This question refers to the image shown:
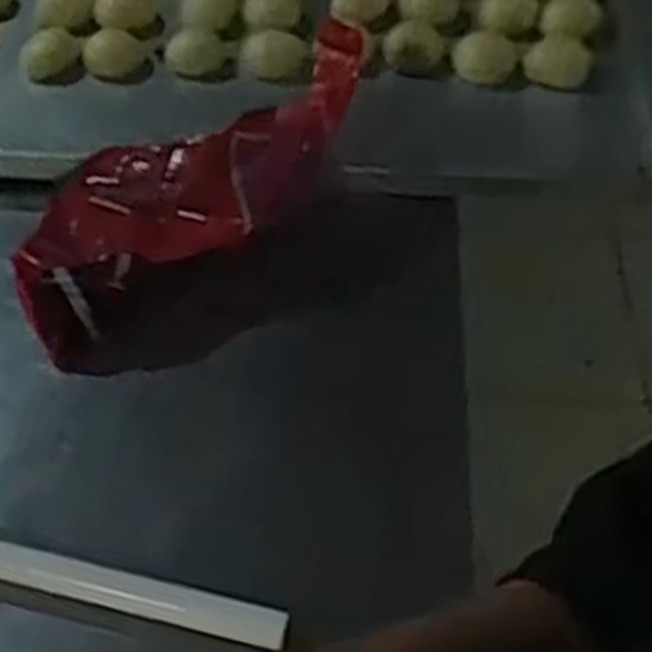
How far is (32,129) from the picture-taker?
1.07 m

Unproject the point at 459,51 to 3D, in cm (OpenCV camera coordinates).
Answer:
(11.5, -24.2, 109.0)

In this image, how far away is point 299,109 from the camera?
88.0cm

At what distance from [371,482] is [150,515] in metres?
0.17

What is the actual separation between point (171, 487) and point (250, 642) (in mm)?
158

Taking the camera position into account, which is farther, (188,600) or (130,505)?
(130,505)

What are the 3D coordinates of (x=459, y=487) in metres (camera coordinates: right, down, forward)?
(0.095, 0.118, 0.877)

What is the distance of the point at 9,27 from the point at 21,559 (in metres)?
0.64

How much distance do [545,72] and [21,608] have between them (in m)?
0.69

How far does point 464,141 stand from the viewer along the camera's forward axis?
96.1 cm

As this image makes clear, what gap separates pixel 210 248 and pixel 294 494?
0.18 meters

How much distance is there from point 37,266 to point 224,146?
156 mm

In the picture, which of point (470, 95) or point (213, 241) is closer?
point (213, 241)

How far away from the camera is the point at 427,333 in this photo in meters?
0.90

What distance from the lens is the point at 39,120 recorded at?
106.5 cm

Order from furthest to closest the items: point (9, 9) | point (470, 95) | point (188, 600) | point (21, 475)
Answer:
point (9, 9), point (470, 95), point (21, 475), point (188, 600)

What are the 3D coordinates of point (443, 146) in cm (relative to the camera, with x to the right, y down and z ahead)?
(8.9, -13.8, 94.8)

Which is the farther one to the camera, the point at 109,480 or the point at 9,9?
the point at 9,9

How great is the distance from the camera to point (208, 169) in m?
0.84

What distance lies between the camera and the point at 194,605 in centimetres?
67.3

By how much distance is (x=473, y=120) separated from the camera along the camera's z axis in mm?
979

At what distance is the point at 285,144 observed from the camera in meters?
0.89

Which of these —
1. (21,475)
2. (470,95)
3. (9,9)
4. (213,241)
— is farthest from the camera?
(9,9)
